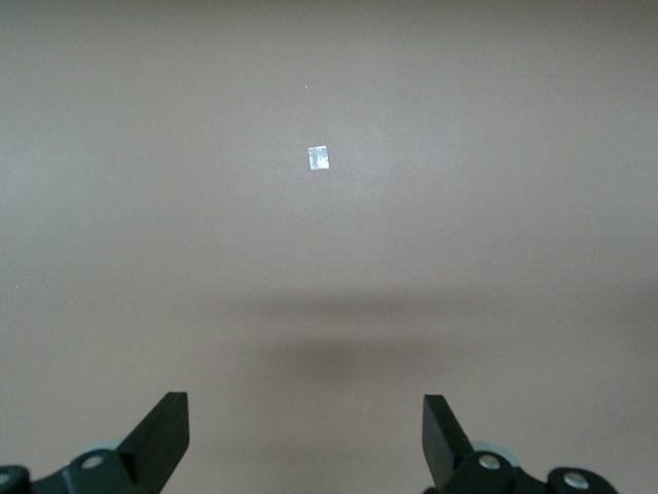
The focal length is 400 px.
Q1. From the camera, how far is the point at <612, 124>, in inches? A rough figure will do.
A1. around 19 in

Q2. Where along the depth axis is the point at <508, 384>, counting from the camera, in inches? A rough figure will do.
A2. around 21 in

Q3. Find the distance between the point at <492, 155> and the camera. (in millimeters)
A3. around 509 mm

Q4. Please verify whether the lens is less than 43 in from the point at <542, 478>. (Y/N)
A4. Y

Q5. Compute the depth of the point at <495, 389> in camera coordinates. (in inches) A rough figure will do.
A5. around 21 in

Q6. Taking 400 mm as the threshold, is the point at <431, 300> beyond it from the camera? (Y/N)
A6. Y

